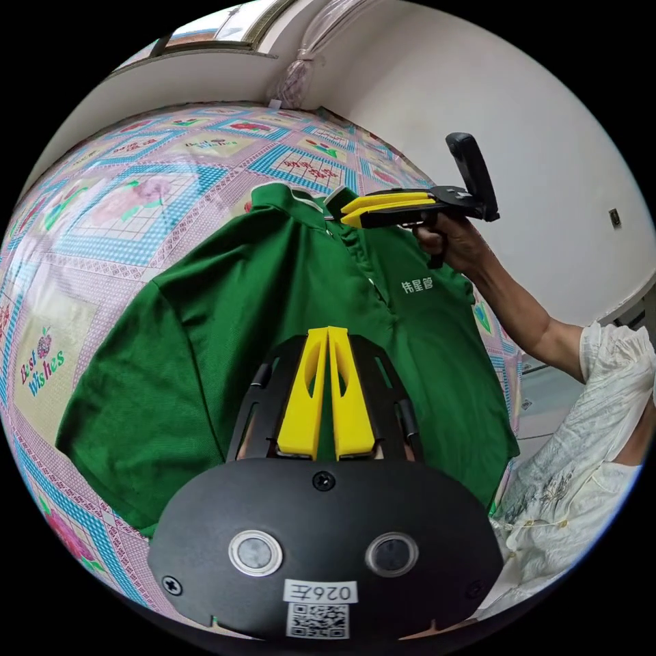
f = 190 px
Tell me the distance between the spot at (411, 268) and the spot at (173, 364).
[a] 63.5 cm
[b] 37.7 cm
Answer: b
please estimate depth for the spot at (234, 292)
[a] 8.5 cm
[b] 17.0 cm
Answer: b
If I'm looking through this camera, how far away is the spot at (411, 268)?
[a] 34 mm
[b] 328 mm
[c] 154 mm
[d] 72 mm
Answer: b
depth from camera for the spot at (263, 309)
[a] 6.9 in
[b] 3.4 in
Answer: a
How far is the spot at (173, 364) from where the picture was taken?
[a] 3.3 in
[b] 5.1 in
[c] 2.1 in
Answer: b
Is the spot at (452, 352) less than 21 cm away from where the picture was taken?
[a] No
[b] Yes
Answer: a
